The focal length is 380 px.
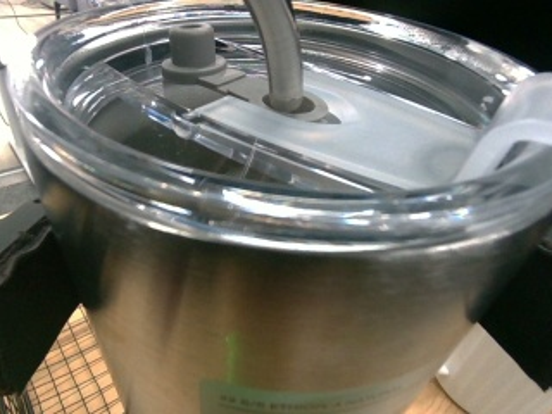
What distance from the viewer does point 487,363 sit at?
0.270m

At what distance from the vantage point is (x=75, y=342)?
28.9 centimetres

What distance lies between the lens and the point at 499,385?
27.1cm

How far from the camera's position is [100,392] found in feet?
0.859

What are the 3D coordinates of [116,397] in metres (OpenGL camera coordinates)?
(-0.116, -0.139, -0.261)

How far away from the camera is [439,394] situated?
0.307m

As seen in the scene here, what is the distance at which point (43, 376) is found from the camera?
0.265 meters

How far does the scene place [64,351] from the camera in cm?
28.2

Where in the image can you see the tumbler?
(264, 285)

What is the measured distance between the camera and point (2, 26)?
58.52 inches

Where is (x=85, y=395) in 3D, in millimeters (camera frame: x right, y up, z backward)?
(-139, -138, -260)
